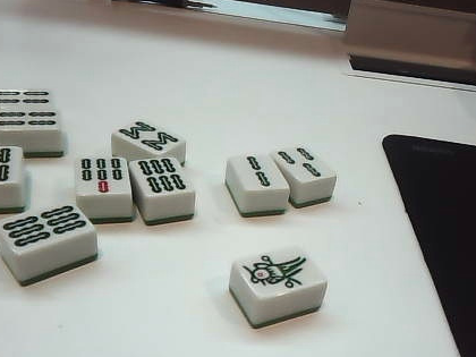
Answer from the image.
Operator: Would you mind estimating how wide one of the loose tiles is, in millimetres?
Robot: 50
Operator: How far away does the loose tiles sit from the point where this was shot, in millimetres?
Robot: 266
